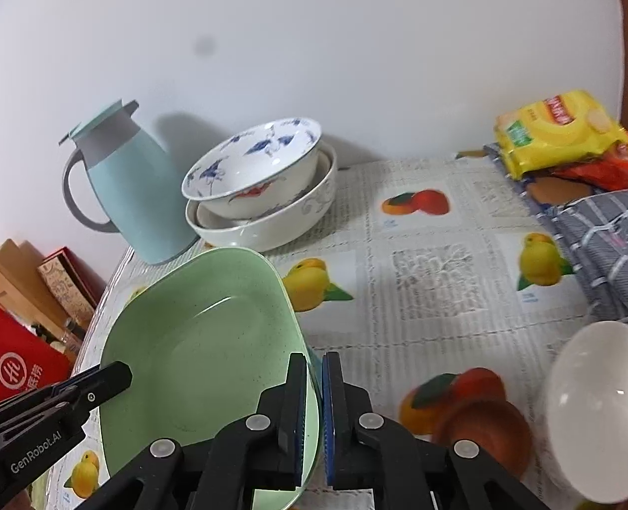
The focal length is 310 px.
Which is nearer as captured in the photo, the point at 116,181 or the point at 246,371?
the point at 246,371

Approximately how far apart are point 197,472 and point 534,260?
1.041 feet

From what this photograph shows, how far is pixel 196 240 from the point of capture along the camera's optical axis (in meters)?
0.437

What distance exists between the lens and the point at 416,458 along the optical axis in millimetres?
56

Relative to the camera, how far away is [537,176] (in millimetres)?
317

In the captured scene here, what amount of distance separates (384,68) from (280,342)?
15.34 inches

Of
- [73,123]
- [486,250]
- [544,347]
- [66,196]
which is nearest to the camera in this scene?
[544,347]

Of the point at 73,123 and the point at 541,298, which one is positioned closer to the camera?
the point at 541,298

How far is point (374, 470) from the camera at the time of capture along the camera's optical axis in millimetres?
58

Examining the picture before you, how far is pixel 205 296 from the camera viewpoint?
0.585 feet

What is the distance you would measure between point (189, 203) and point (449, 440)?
0.379 m

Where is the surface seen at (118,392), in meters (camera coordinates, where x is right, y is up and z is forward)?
(-0.122, -0.082, 0.149)

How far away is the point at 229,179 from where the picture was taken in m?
0.414

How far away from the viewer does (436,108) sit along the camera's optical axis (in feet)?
1.293

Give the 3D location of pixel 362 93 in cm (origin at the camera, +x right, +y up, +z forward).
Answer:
(6.7, 23.1, 39.1)

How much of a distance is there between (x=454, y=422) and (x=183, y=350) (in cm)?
18.1

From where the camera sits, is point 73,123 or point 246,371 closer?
point 246,371

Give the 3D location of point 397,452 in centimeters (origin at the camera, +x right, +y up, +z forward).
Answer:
(2.0, -4.5, 5.9)

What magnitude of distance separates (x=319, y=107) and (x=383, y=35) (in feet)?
0.473

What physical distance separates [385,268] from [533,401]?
7.27 inches

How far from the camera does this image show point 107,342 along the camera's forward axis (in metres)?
0.161

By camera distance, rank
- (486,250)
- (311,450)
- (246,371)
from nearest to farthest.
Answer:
(311,450) → (246,371) → (486,250)

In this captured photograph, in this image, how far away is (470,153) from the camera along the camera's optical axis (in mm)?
411
